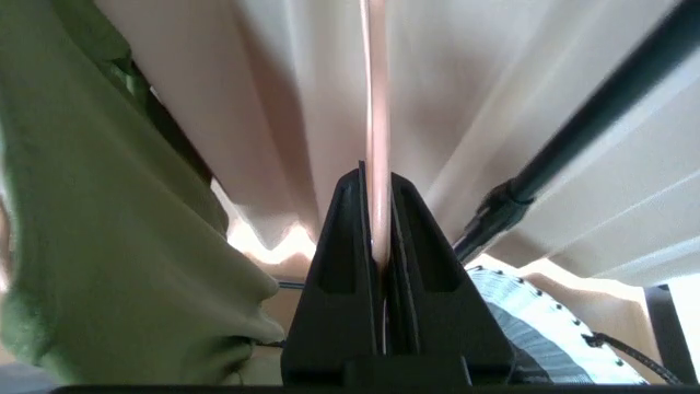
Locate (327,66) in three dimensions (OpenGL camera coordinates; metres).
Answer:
(-0.024, 0.170, -0.456)

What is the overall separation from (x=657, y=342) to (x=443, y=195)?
2.613ft

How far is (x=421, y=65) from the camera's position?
0.437 meters

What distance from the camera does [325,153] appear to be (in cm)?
64.5

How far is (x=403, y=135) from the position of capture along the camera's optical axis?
567 millimetres

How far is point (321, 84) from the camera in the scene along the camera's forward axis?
0.488m

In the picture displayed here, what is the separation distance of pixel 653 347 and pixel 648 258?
0.974 feet

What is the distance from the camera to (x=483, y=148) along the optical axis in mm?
593

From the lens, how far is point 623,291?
1006 millimetres

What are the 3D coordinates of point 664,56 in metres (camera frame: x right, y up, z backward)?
(0.136, 0.061, -0.149)

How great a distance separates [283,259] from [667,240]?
0.909m

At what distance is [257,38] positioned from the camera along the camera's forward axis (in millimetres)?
427

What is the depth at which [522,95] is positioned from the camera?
480mm

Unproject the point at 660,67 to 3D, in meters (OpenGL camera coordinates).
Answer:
(0.137, 0.057, -0.152)

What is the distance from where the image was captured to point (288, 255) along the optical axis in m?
1.009
